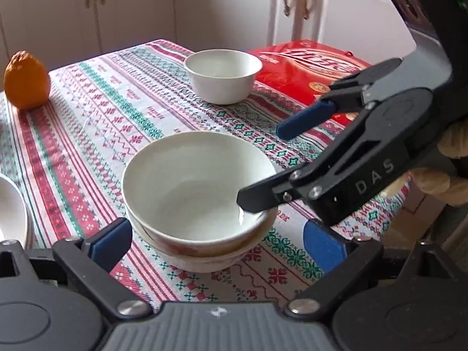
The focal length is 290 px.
I'm about to grab the small white bowl located at (231, 65). How wide is it? Report lengths in cm.
Answer: 8.6
please estimate depth for the orange located at (26, 77)
Report lengths in cm.
Answer: 36.2
Please compute the straight-line distance between the orange located at (26, 77) and the small white bowl located at (231, 65). Report lengths in cm.
Answer: 32.2
